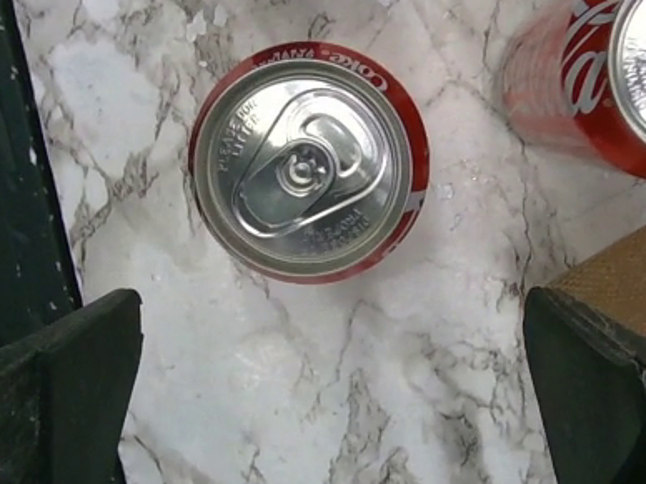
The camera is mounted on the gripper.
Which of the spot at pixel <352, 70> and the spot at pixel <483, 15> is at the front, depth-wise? the spot at pixel <352, 70>
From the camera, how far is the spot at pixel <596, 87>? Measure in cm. about 15.8 centimetres
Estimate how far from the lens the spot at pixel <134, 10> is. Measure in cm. about 26.9 centimetres
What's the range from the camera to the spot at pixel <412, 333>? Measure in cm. about 28.6 centimetres
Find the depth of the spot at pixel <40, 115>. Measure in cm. about 28.0 centimetres
